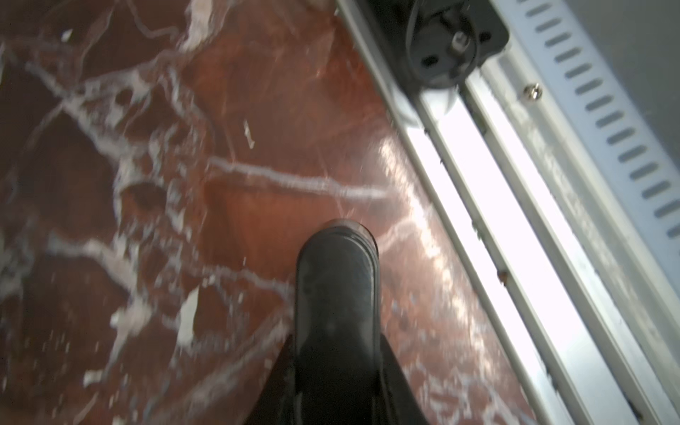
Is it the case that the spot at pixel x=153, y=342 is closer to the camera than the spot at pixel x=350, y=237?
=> no
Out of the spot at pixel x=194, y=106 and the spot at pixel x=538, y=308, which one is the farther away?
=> the spot at pixel x=194, y=106
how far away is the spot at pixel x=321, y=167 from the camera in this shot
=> 14.4 centimeters
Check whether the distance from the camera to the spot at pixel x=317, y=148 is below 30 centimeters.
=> yes
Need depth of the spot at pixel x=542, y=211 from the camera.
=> 13.6 centimeters
